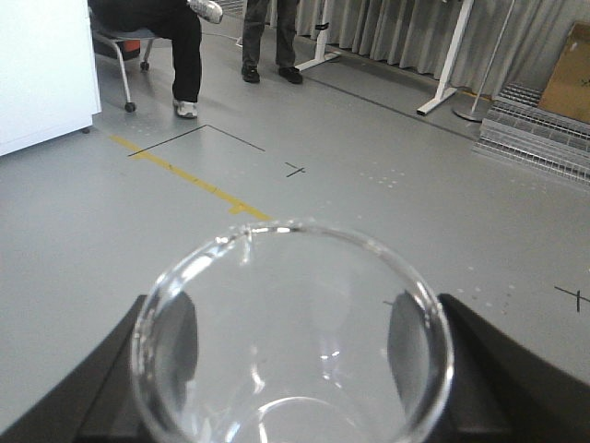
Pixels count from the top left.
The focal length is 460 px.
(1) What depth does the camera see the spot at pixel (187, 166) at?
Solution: 2.22 metres
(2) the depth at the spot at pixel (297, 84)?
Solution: 3.35 metres
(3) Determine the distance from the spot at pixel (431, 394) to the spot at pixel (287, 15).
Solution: 3.32 metres
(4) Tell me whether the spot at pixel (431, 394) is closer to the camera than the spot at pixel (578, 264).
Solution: Yes
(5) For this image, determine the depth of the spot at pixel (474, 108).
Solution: 3.27 metres
